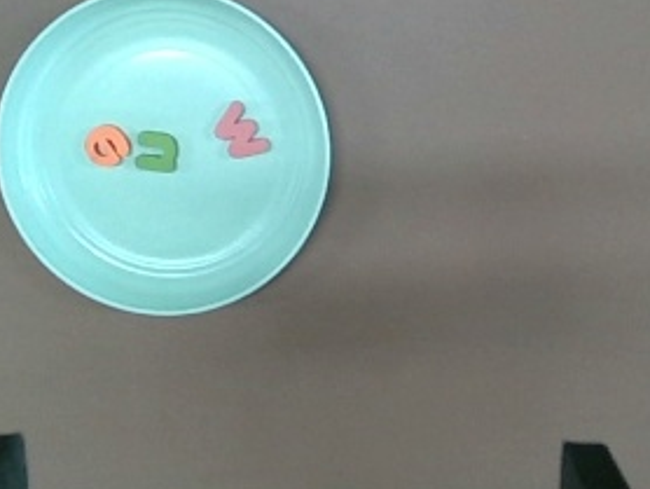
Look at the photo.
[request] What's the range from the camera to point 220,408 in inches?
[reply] I'd estimate 23.6 inches.
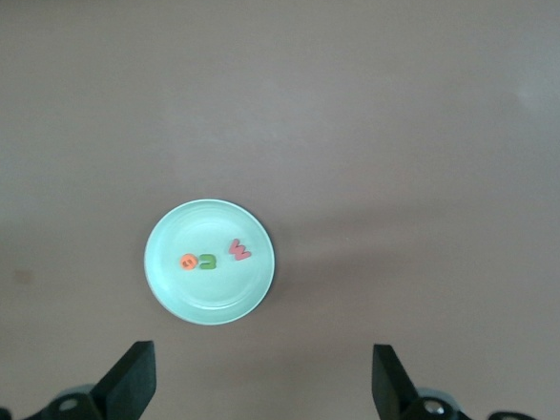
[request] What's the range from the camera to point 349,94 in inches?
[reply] I'd estimate 22.0 inches.
